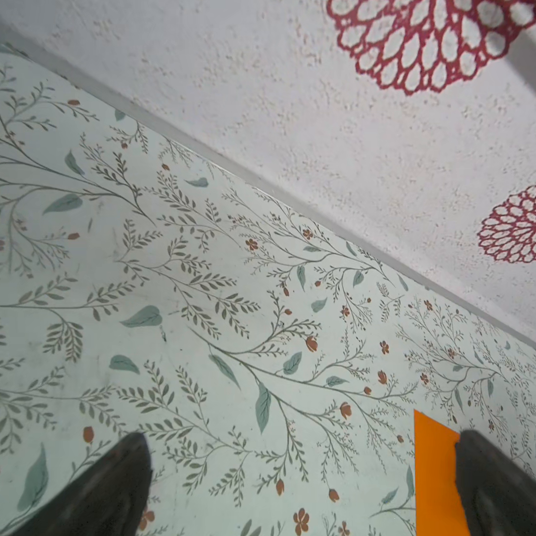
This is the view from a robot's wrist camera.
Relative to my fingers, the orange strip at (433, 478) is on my right.
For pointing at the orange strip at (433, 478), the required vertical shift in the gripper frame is down.
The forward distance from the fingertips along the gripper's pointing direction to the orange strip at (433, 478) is 16.5 centimetres.
